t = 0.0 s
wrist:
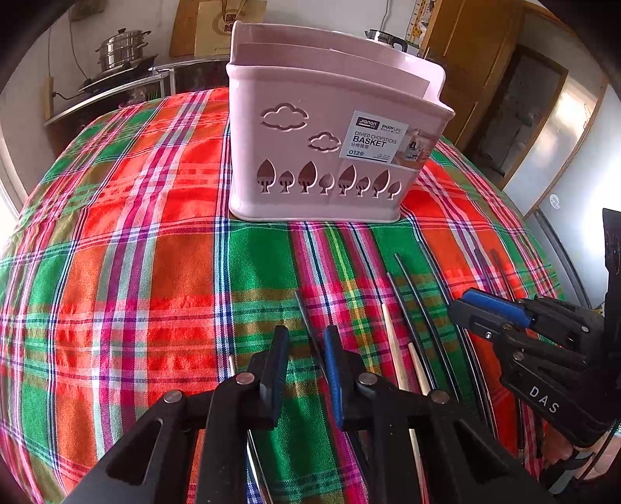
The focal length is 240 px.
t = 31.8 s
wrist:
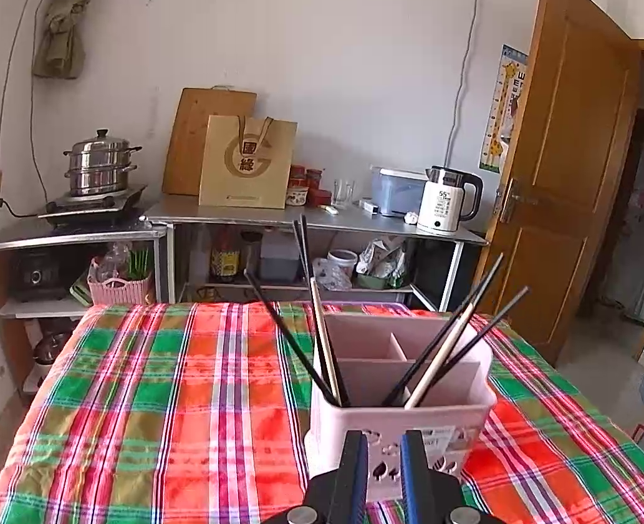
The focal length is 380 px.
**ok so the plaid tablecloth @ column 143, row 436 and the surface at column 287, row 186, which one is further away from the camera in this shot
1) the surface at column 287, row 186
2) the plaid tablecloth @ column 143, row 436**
1

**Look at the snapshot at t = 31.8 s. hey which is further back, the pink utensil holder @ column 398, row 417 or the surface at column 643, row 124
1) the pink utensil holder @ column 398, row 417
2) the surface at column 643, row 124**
2

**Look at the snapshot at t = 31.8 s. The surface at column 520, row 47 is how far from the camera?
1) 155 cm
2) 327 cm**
1

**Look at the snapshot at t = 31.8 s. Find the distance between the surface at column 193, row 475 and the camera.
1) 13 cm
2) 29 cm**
2

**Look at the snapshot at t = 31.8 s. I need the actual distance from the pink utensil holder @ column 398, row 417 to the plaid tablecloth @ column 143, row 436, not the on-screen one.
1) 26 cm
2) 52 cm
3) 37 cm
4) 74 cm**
1

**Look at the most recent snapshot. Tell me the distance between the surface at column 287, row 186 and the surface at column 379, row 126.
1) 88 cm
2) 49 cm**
2

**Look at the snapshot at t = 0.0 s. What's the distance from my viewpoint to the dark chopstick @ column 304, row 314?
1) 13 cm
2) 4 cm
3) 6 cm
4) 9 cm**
1

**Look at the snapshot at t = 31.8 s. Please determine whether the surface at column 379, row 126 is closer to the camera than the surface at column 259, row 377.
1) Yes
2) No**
2

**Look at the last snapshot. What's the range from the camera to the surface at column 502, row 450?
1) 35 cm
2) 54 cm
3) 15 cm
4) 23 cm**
1

